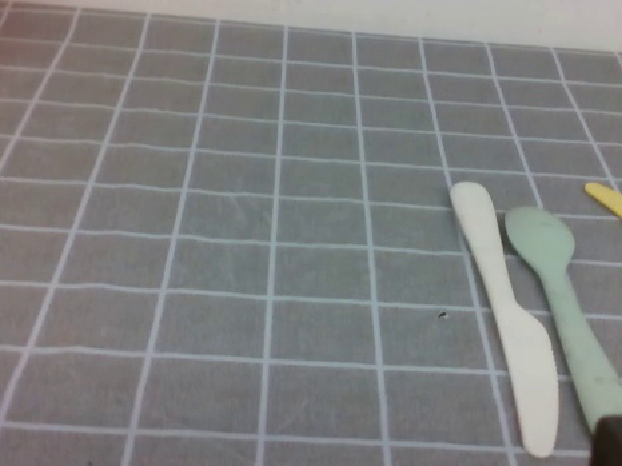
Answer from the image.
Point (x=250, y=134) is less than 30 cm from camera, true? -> no
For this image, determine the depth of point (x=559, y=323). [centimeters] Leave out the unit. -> 38.4
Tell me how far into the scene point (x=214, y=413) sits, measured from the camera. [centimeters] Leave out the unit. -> 32.7
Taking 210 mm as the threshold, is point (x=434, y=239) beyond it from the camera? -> yes
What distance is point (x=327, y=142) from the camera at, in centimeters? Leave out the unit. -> 49.1
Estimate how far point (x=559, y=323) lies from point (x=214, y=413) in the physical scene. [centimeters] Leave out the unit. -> 17.0
